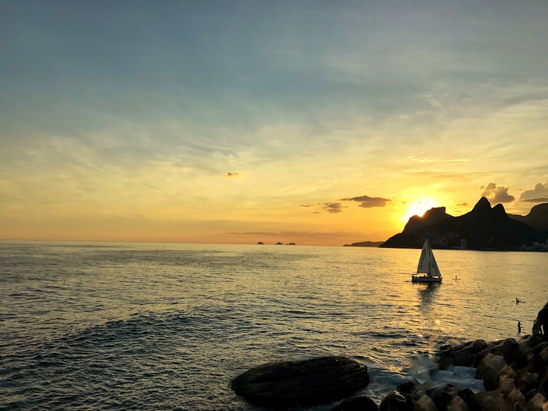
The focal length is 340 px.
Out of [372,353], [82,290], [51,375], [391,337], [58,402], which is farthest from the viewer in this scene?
[82,290]

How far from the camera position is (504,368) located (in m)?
24.5

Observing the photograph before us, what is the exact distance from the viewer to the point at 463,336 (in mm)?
42531

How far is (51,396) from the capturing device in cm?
2378

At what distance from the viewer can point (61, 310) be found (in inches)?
1945

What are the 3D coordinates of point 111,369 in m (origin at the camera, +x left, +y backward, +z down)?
(13.89, -28.78, 14.03)

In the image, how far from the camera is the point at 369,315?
53781 millimetres

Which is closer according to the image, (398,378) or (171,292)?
(398,378)

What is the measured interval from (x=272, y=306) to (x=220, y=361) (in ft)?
90.3

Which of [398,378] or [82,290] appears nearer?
[398,378]

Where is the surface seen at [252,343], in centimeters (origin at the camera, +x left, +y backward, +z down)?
(231, -3691, 1511)

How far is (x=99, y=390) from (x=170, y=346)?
34.9ft

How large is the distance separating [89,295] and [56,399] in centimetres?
4342

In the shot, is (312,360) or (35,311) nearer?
(312,360)

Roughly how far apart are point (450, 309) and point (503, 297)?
23.9 meters

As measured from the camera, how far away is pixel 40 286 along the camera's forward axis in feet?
232

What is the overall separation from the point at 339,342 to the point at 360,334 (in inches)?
199

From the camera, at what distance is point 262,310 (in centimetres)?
5472

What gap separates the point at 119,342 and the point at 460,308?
58967 millimetres

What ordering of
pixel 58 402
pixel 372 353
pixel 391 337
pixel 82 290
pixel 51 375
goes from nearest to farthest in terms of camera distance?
pixel 58 402 < pixel 51 375 < pixel 372 353 < pixel 391 337 < pixel 82 290

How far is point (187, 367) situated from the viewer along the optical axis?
97.5 feet

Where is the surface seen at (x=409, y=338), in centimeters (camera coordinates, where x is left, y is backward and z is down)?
(-1657, -4131, 1631)

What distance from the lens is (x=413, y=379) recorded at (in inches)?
1105
